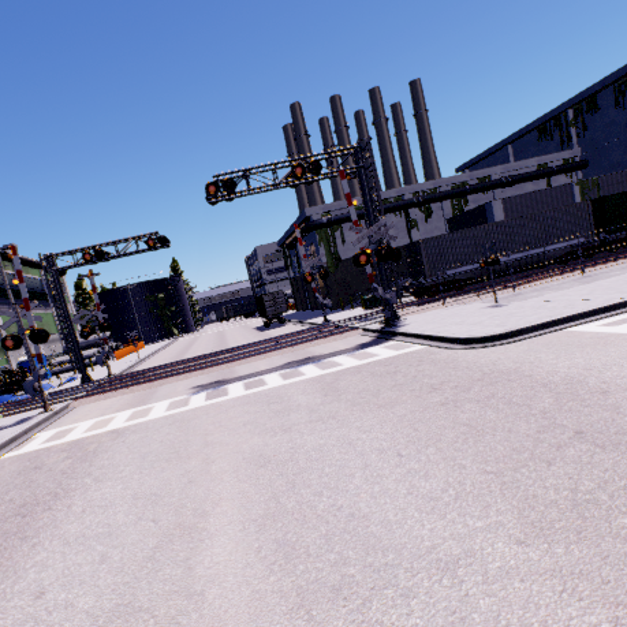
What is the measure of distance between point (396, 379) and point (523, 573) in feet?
26.4

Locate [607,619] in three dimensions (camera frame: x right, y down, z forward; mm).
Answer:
(2135, 2248, 3188)

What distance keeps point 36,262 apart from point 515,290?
172 ft

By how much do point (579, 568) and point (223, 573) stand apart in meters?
3.45

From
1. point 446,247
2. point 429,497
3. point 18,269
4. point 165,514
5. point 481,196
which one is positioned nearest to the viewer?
point 429,497

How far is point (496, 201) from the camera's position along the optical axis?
41.2m

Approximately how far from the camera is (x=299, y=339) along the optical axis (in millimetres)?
25481

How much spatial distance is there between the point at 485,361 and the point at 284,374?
284 inches

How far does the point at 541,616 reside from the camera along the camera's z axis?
3.30 metres

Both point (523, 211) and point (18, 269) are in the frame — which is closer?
point (18, 269)

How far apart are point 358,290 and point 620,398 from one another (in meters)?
40.2

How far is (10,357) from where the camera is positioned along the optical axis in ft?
137

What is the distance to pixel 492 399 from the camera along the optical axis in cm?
858

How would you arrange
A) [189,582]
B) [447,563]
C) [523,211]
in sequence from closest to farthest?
[447,563]
[189,582]
[523,211]

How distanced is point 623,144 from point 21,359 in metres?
64.0

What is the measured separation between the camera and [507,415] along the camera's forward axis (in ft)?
24.9

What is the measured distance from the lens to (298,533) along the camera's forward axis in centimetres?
510

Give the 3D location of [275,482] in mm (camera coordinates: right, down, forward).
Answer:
(-623, 2714, 6707)

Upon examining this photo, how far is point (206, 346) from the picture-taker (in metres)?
41.0

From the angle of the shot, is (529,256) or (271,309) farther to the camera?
(271,309)

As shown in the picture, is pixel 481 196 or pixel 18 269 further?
pixel 481 196

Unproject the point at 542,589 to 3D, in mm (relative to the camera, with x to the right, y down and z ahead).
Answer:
(1880, 2287, 3576)

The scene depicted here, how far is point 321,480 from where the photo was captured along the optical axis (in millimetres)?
6475
